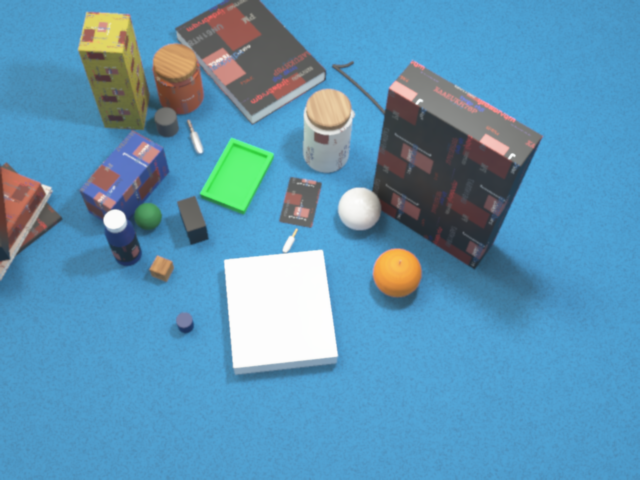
<question>how far is the ball at pixel (148,216) from the spot at pixel (318,243) in real life</question>
<answer>0.27 meters</answer>
<question>What depth would a depth sensor at the camera report for the spot at pixel (318,243)?</question>
<answer>1.37 meters</answer>
<question>what depth is the cylinder at pixel (185,322) at</question>
<answer>1.28 meters</answer>
<question>how far is the cylinder at pixel (185,322) from the spot at pixel (67,93) in real life</question>
<answer>0.49 meters</answer>
<question>please estimate depth for the block at pixel (193,220)</question>
<answer>1.33 meters</answer>
